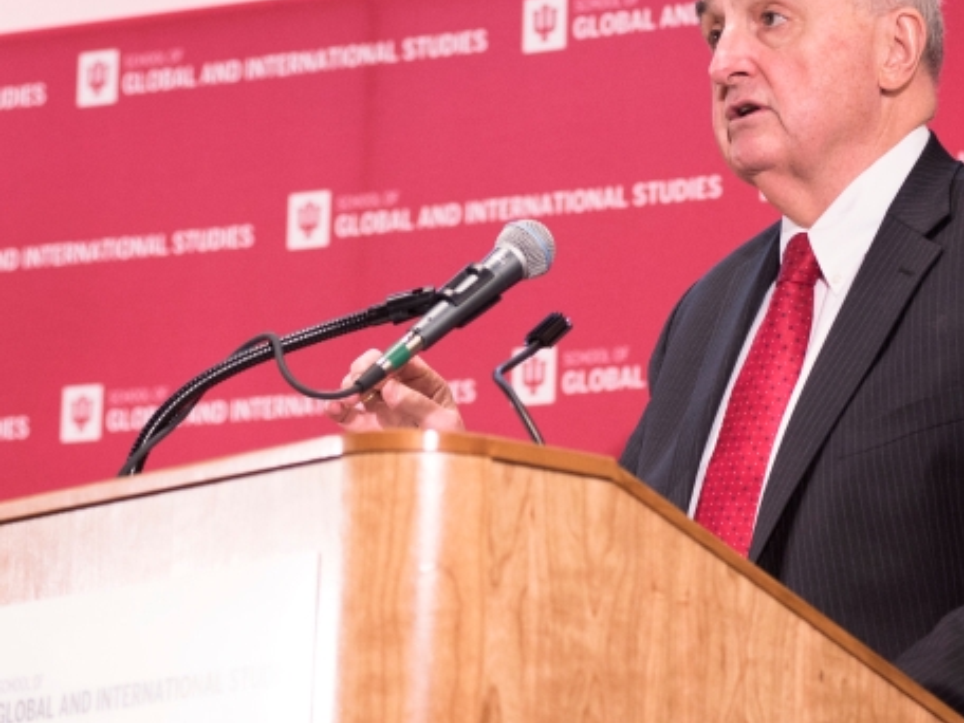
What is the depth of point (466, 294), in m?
5.062
